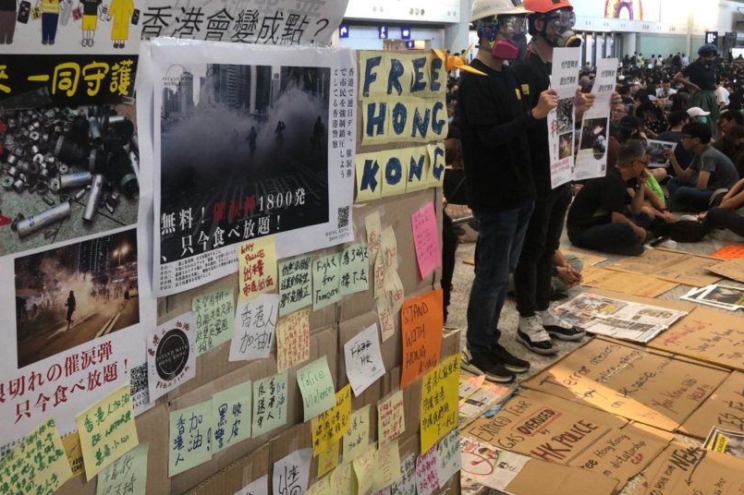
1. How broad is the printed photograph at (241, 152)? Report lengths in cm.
25.6 cm
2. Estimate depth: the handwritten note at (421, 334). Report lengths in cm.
139.1 cm
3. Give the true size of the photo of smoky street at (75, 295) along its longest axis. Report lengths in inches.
5.7 in
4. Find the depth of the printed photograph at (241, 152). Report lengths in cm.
109.6 cm
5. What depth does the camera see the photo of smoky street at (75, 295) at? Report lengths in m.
0.969 m
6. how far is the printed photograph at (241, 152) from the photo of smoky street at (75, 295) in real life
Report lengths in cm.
24.6 cm
